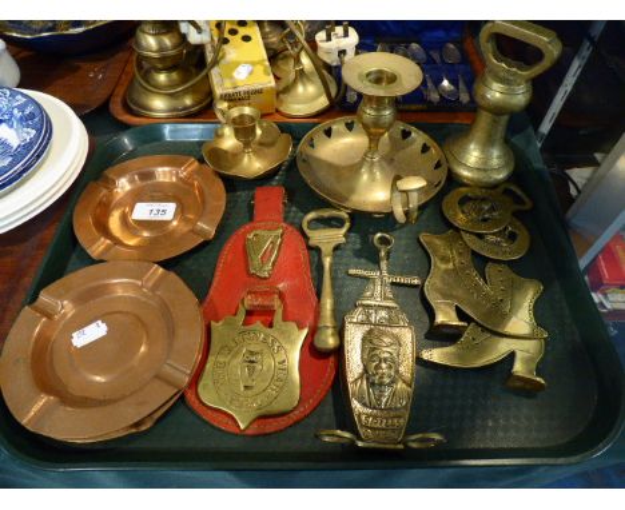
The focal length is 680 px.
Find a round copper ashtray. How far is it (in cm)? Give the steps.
Location: (150, 208)
Edges: (74, 228), (225, 190)
Size in pixels = √((225 - 74)² + (228 - 190)²) = 156 px
Physical size ≈ 13.0 cm
Distance = focal length · physical size / size in pixels = 680 · 13.0 / 156 = 56.7 cm
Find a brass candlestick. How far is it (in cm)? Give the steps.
Location: (373, 142)
Edges: (358, 210), (391, 54)
Size in pixels = √((391 - 358)² + (210 - 54)²) = 159 px
Physical size ≈ 13.3 cm
Distance = focal length · physical size / size in pixels = 680 · 13.3 / 159 = 56.9 cm
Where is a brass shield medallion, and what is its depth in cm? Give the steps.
Location: (253, 367)
Edges: (227, 411), (281, 307)
Size in pixels = √((281 - 227)² + (411 - 307)²) = 117 px
Physical size ≈ 8.3 cm
Distance = focal length · physical size / size in pixels = 680 · 8.3 / 117 = 48.2 cm
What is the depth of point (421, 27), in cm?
68.4
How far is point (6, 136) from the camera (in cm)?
54.1
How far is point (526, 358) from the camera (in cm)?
48.6
